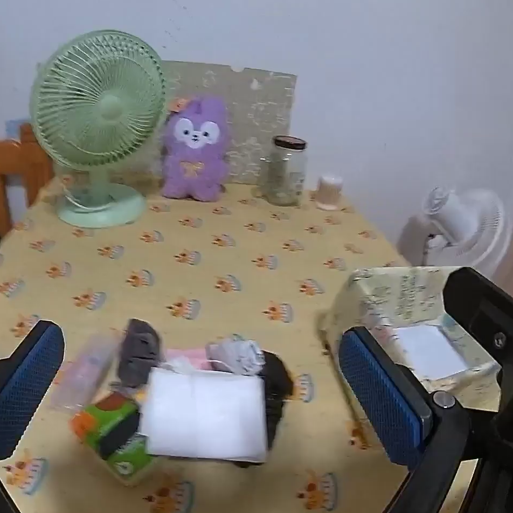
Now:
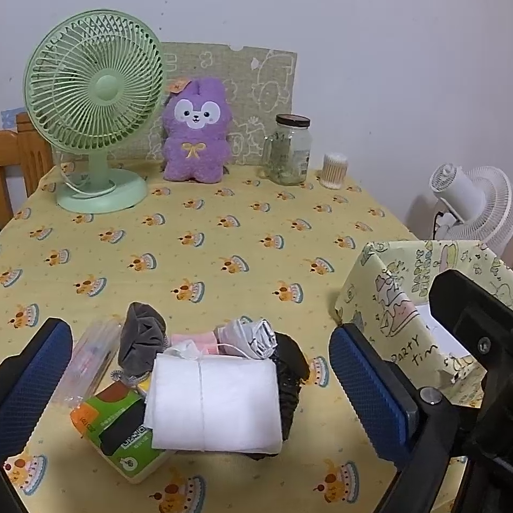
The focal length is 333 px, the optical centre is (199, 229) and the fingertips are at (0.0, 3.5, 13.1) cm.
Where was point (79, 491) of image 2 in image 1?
[76, 493]
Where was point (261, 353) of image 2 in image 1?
[249, 370]
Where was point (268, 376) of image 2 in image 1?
[255, 391]
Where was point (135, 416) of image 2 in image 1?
[131, 425]
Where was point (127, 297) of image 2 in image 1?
[125, 312]
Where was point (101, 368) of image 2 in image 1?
[99, 379]
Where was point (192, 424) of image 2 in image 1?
[184, 433]
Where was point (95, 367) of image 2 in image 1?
[94, 377]
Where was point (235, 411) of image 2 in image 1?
[224, 423]
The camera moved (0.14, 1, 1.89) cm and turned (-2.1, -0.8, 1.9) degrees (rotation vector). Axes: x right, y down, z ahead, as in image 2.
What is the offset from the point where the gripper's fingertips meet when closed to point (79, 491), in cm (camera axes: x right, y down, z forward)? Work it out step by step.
Match in image 1: (76, 493)
Lens distortion: too large to triangulate
Depth by eye ≈ 16.9 cm
Right of the camera ≈ -8.5 cm
Down from the camera ≈ 18.6 cm
Offset = (right, down, depth) − fingertips = (-8.5, 18.6, 16.9) − (0.0, 3.5, 13.1) = (-8.5, 15.1, 3.8) cm
Between the fingers? no
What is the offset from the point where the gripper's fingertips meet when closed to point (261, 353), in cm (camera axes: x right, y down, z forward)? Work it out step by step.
Match in image 1: (249, 370)
Lens distortion: too large to triangulate
Depth by eye ≈ 22.4 cm
Right of the camera ≈ 4.4 cm
Down from the camera ≈ 8.9 cm
Offset = (right, down, depth) − fingertips = (4.4, 8.9, 22.4) − (0.0, 3.5, 13.1) = (4.4, 5.4, 9.3) cm
Between the fingers? no
